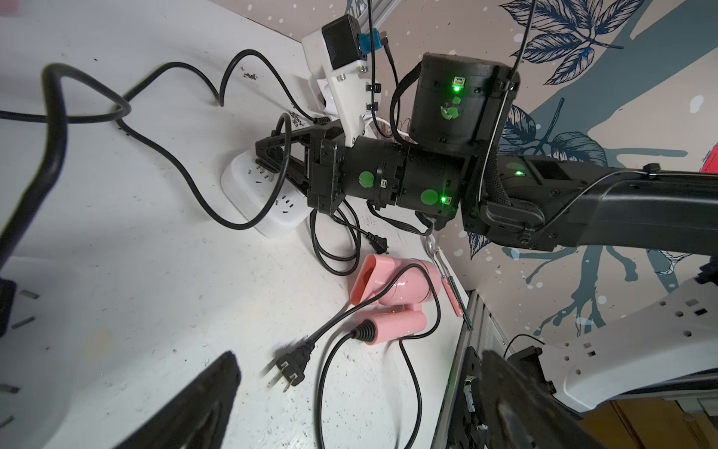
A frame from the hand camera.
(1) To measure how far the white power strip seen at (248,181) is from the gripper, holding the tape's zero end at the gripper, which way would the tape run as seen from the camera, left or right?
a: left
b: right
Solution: a
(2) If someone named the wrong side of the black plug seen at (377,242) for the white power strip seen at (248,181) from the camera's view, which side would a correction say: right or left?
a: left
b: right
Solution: a
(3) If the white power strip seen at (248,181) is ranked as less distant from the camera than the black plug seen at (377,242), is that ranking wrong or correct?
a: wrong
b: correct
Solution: b
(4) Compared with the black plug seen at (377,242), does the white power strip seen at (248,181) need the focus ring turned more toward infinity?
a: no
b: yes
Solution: a
